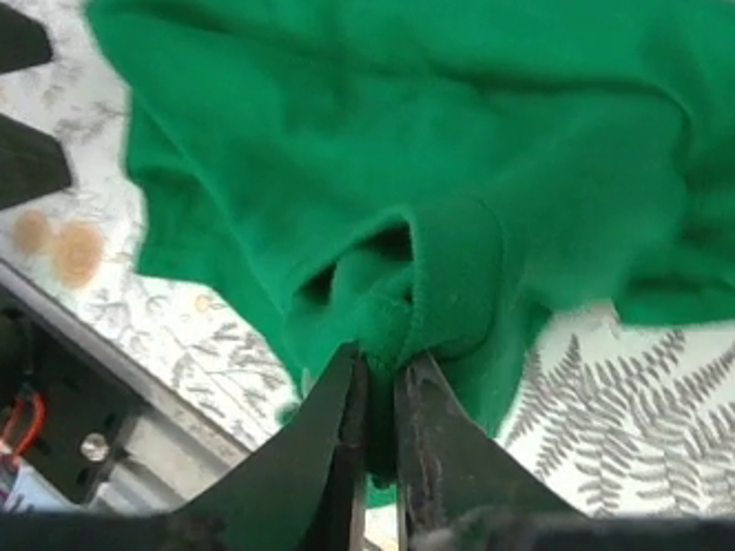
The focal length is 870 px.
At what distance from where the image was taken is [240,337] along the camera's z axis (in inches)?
18.09

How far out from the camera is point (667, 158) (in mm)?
336

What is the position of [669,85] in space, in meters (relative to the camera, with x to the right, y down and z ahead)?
(0.122, -0.077, 0.344)

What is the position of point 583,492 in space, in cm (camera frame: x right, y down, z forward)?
(9.4, 9.4, 37.7)

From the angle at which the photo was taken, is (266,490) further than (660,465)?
No

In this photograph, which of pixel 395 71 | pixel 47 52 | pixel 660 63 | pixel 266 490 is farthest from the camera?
pixel 395 71

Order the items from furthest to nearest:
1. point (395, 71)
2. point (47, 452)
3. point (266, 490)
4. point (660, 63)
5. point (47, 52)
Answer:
point (47, 452) > point (395, 71) > point (660, 63) > point (47, 52) > point (266, 490)

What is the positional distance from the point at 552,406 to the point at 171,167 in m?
0.228

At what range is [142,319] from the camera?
0.488m

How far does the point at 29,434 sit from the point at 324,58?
0.269 meters

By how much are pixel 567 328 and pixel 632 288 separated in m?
0.040

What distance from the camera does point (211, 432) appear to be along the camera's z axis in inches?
18.13

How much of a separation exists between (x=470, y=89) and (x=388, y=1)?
0.062 meters

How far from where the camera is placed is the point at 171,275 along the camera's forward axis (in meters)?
0.467

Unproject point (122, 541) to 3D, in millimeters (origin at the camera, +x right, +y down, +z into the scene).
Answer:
(-10, 11, 35)

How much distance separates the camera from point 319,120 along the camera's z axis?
41.6cm

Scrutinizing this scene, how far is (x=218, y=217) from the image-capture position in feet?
1.456

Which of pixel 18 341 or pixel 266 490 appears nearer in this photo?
pixel 266 490

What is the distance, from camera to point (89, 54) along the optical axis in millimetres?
530

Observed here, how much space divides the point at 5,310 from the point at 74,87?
14.1cm

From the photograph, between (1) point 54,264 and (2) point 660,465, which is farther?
(1) point 54,264

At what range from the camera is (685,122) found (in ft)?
1.137

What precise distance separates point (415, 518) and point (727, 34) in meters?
0.317
